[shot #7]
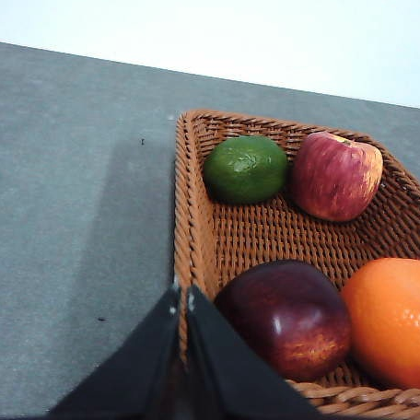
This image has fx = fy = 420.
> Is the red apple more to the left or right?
right
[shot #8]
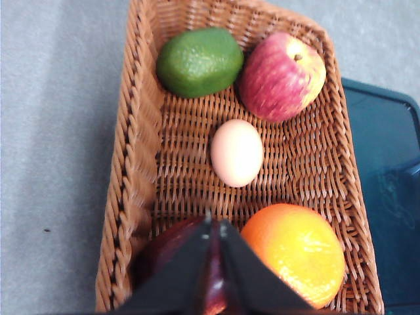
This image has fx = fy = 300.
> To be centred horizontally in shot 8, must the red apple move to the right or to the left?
left
